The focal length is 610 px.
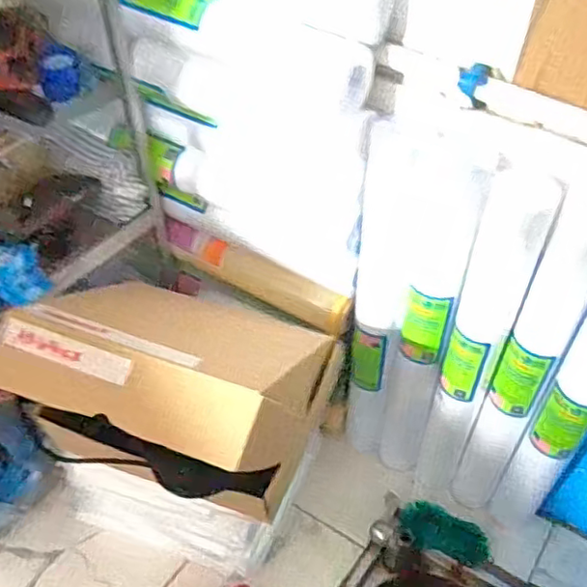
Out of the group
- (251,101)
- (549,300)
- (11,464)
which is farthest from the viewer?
(11,464)

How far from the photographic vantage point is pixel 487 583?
77.5 centimetres

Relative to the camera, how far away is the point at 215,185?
0.777 m

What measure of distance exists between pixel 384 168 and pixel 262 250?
22.9cm

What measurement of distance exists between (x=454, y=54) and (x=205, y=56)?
244 mm

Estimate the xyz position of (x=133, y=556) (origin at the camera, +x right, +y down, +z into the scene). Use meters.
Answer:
(-0.207, 0.342, 0.789)

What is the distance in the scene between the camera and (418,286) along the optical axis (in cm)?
68.3

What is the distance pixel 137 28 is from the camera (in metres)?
0.683

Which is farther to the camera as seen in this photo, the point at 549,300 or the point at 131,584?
the point at 131,584

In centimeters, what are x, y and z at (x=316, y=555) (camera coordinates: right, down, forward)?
(3.0, 35.4, 79.7)

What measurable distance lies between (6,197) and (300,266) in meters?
0.360

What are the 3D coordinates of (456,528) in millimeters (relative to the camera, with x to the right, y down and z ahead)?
(220, 318, 784)

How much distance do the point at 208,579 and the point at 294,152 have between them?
53.5 cm

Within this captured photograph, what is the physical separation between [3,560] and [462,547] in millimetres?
603

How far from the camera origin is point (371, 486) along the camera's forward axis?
2.872 ft

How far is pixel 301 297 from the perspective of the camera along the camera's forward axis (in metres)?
0.805

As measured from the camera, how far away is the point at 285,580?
77.1cm

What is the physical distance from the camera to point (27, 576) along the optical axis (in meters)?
0.783

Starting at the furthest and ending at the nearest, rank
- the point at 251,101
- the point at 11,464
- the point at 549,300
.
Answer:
the point at 11,464
the point at 251,101
the point at 549,300

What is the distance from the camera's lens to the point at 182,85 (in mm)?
697

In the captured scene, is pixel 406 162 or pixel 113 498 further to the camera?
pixel 113 498

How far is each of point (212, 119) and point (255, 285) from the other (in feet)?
0.738

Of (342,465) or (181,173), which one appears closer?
(181,173)
